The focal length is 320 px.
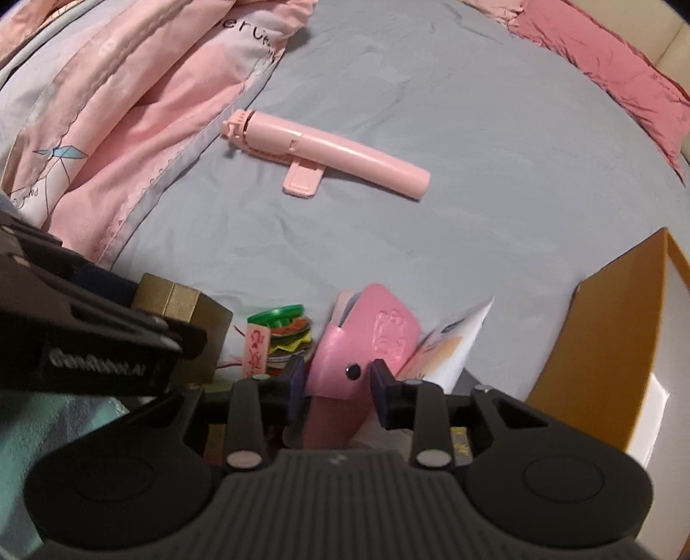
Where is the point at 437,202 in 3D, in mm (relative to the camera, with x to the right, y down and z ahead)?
(88, -76, 273)

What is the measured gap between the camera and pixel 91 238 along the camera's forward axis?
19.7 centimetres

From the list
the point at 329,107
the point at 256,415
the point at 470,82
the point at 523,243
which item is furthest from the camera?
the point at 470,82

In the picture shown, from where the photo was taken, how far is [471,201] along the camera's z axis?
0.28 meters

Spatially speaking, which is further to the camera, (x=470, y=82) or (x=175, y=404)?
(x=470, y=82)

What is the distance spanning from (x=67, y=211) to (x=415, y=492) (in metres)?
0.29

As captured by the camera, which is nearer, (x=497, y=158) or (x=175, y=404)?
(x=175, y=404)

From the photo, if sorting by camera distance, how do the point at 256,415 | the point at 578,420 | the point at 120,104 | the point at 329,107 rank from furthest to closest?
the point at 329,107 > the point at 120,104 > the point at 578,420 > the point at 256,415

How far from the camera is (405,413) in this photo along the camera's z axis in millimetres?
94

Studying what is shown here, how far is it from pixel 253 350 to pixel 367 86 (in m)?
0.33

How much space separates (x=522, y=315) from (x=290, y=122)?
0.25 metres

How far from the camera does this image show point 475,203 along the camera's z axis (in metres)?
0.28

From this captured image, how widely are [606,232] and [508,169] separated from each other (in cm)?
16.1

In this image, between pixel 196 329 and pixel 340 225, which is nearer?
pixel 196 329

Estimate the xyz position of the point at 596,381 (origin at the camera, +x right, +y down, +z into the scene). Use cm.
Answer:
(15.7, 5.7, 14.4)

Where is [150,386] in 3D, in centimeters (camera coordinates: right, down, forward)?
(-5.5, 2.9, 8.1)

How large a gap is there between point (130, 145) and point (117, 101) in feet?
0.16

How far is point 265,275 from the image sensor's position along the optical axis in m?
0.23

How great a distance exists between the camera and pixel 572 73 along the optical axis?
0.50m

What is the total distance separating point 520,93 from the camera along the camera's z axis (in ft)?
1.27

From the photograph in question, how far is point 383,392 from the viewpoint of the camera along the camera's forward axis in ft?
0.33

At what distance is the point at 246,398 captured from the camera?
83 millimetres

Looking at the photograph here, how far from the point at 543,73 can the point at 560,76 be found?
0.07 meters
